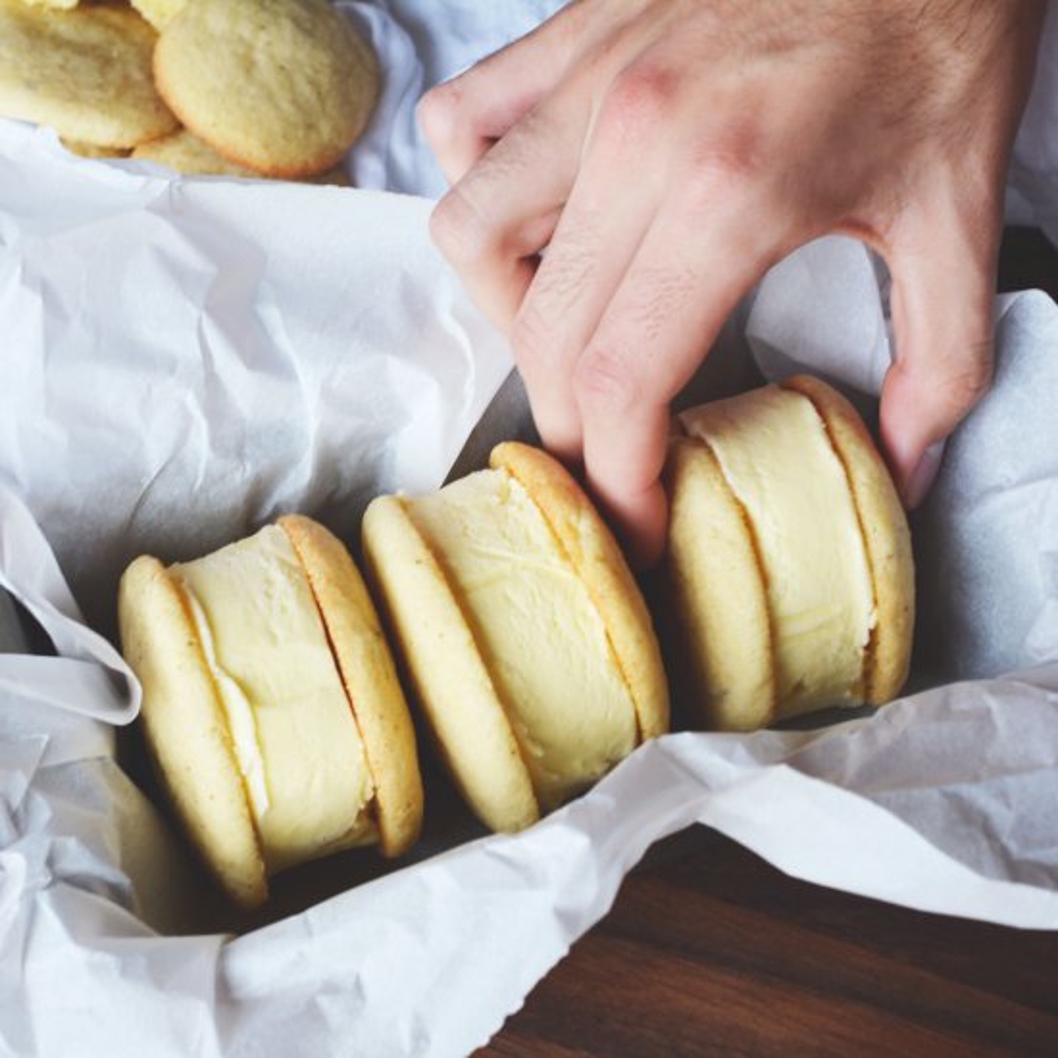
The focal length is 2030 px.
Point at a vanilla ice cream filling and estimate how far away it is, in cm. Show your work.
Location: (281, 699)
Edge pixels: (235, 545), (324, 853)
Span in pixels = √((324 - 235)² + (853 - 545)²) = 321 px
Actual span ≈ 6.2 cm
Distance = focal length · actual span / span in pixels = 2030 · 6.2 / 321 = 39.2 cm
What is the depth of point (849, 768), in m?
0.374
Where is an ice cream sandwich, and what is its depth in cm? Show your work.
Location: (272, 705)
Edge pixels: (218, 551), (322, 855)
Span in pixels = √((322 - 218)² + (855 - 551)²) = 321 px
Actual span ≈ 6.3 cm
Distance = focal length · actual span / span in pixels = 2030 · 6.3 / 321 = 39.8 cm
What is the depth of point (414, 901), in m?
0.360
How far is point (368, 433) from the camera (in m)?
0.456
